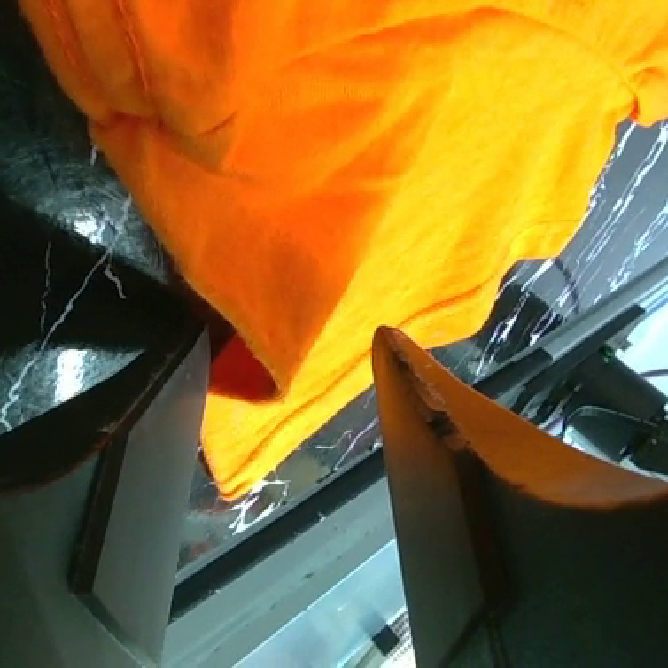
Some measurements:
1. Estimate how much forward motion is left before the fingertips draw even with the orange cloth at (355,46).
18 millimetres more.
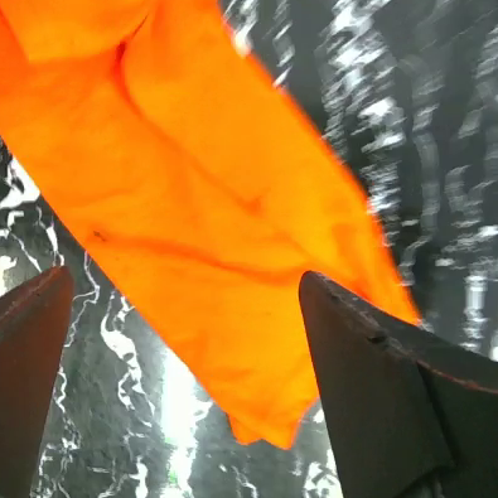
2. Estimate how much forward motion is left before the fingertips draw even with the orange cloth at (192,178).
189 millimetres more.
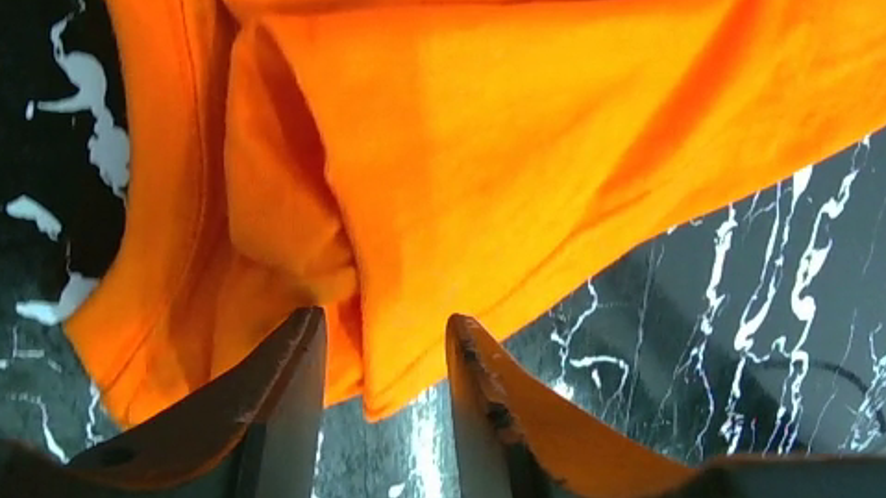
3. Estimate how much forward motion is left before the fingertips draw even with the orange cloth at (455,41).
51 millimetres more.
